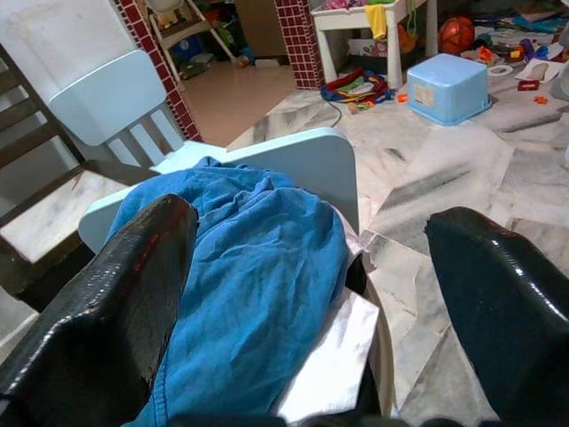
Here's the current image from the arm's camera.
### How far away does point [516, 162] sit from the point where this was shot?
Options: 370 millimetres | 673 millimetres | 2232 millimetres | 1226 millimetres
1226 millimetres

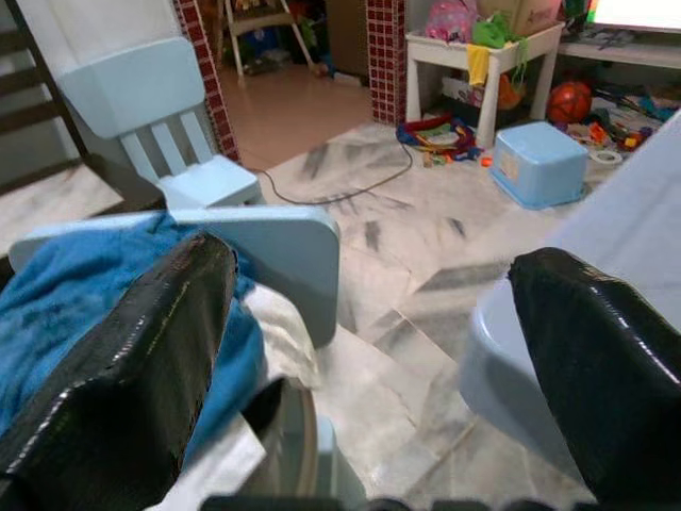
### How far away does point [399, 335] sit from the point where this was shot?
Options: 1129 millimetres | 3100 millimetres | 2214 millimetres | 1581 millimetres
1129 millimetres

